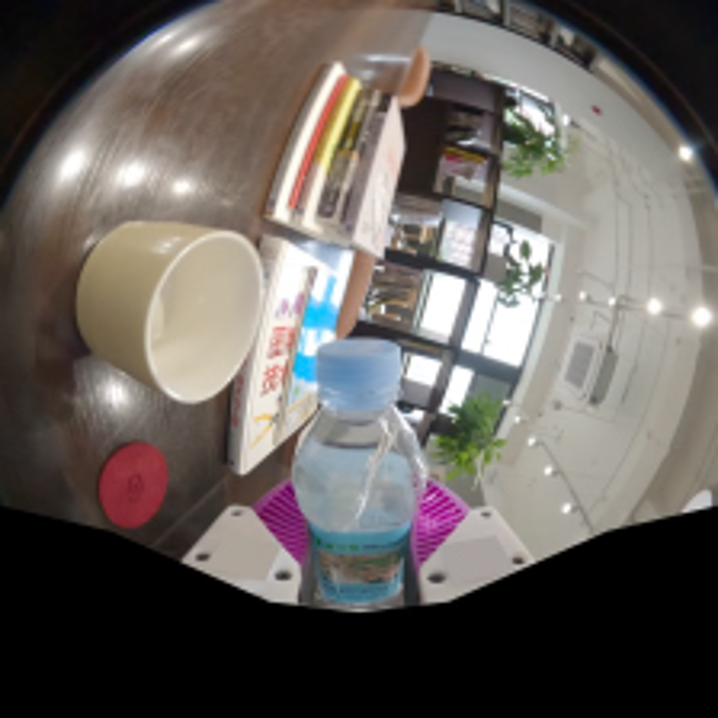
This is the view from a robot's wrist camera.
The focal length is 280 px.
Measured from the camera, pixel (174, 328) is 15.6 cm away.
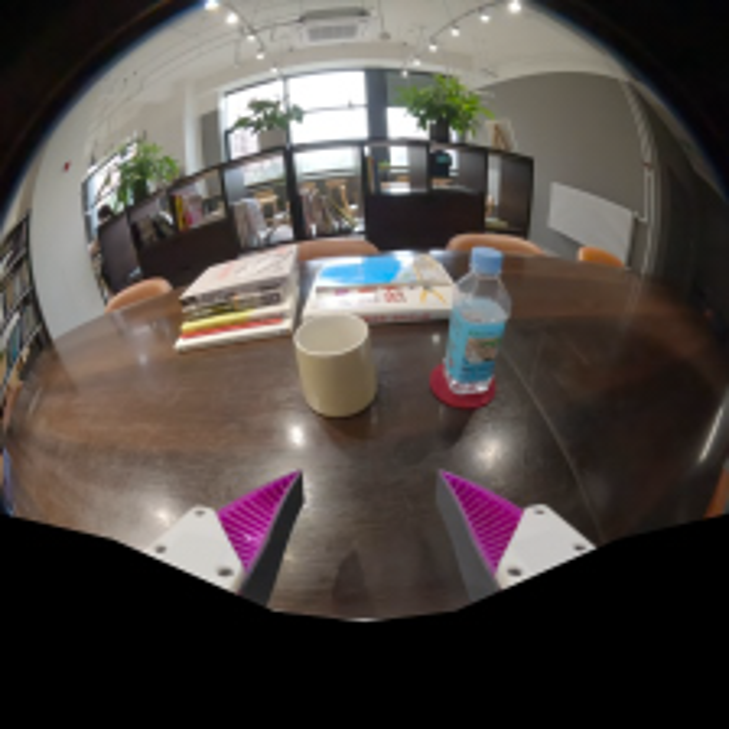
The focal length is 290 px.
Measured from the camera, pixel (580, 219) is 230.1 cm away.
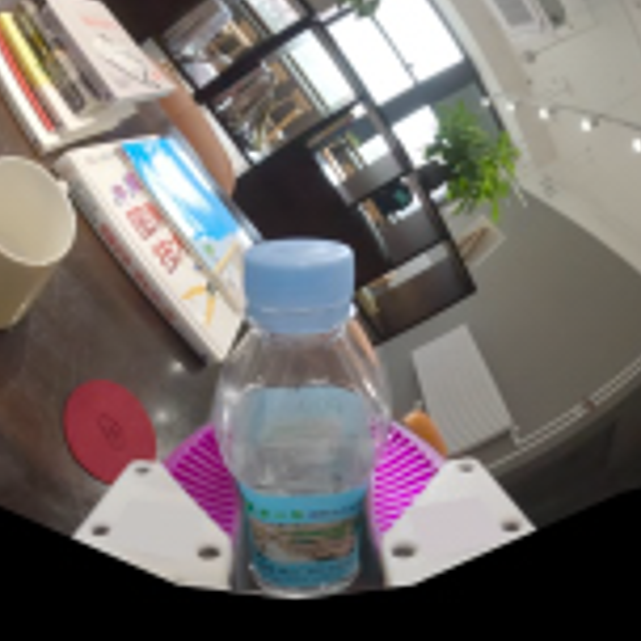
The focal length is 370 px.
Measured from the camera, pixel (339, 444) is 9.4 cm away.
